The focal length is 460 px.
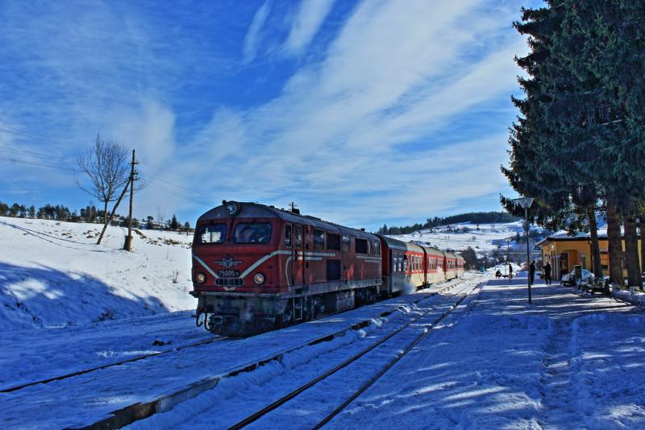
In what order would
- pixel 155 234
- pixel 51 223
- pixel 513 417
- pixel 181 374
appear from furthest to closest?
pixel 155 234, pixel 51 223, pixel 181 374, pixel 513 417

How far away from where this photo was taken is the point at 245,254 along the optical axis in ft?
37.3

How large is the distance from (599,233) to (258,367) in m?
36.4

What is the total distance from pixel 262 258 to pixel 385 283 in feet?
41.2

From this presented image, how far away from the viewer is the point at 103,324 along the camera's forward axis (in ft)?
45.2

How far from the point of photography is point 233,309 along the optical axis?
11281mm

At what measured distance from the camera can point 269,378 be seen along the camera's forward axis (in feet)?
22.9

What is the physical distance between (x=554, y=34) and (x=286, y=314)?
9507mm

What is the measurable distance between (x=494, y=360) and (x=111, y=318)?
1328 centimetres

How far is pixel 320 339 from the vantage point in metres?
9.44

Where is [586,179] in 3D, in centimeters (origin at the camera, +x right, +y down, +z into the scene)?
(659, -90, 1148)

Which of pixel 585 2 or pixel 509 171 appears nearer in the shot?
pixel 585 2

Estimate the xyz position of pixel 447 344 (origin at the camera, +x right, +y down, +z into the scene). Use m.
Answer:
(2.59, 2.68, 9.52)

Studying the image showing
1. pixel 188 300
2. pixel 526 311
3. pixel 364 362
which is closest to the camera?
pixel 364 362

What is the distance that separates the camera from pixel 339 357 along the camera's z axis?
8.61 metres

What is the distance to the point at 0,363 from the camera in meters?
8.02

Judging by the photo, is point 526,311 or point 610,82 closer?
point 610,82

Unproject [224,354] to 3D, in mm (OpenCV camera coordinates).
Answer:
(-1765, 2521, 8297)

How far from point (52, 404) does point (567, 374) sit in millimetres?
6960

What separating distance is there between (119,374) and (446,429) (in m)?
5.04

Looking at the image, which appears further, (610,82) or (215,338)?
(215,338)

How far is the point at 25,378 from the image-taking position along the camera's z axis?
7324 mm

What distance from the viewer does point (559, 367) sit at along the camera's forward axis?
731cm
